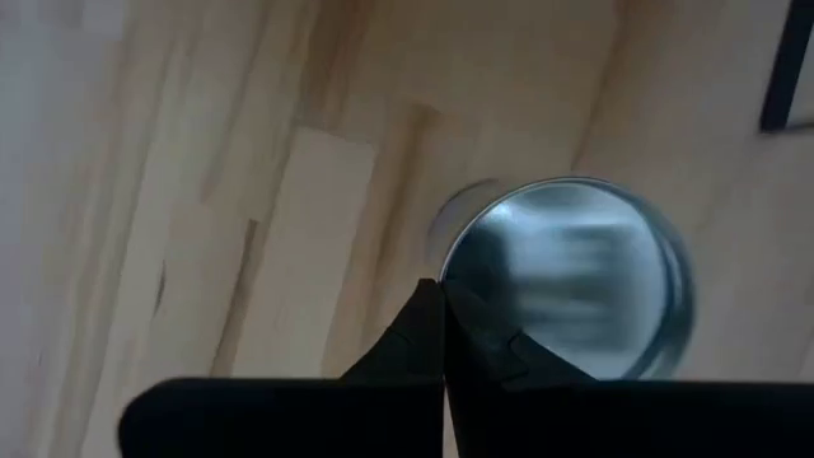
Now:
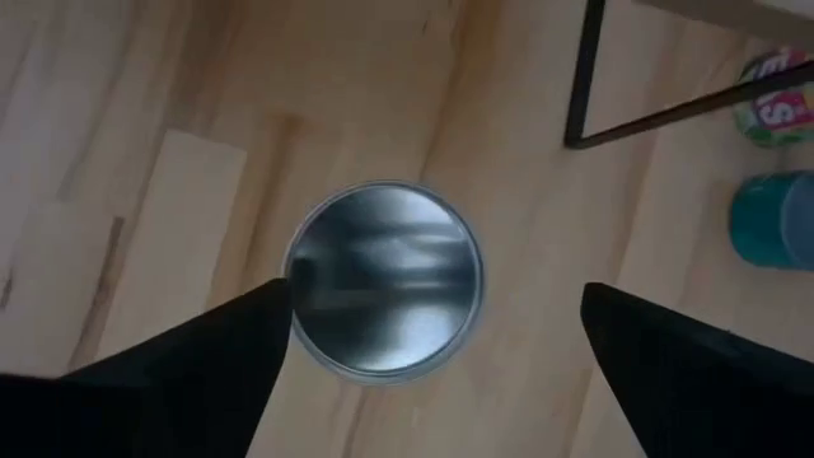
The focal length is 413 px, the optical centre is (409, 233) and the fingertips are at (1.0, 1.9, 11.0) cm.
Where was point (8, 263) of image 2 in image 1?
[161, 262]
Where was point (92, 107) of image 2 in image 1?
[227, 103]
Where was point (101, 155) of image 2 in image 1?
[236, 154]
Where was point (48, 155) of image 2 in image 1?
[190, 155]
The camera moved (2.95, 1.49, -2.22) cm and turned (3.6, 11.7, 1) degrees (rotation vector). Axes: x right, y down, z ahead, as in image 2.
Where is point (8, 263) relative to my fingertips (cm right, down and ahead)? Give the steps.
Match in image 1: (161, 262)
Lens distortion: small
Corrected for the turn = (161, 262) rotated by (-3.6, -11.7, -1) degrees = (26, 301)
Parallax in y = 301 − 263 = 38 px
Pixels from centre = 301 − 233 = 68 px
Depth = (focal length × move down − pixels from centre × move ahead) ÷ parallax = (413 × 1.49 − 68 × (-2.22)) ÷ 38 = (615.37 − (-150.96)) ÷ 38 = 766.33 ÷ 38 = 20.2 cm
Right of the camera ≈ -19.9 cm
Down from the camera ≈ 1.5 cm
Offset = (right, down, depth) − fingertips = (-19.9, 1.5, 20.2) − (1.0, 1.9, 11.0) = (-20.9, -0.4, 9.2) cm
Between the fingers? no
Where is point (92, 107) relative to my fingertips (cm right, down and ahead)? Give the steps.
Match in image 1: (227, 103)
Lens distortion: small, but the parallax is too slight for a reliable depth
Depth ≈ 20.7 cm
Right of the camera ≈ -16.2 cm
Down from the camera ≈ -6.4 cm
Offset = (right, down, depth) − fingertips = (-16.2, -6.4, 20.7) − (1.0, 1.9, 11.0) = (-17.2, -8.3, 9.7) cm
Between the fingers? no
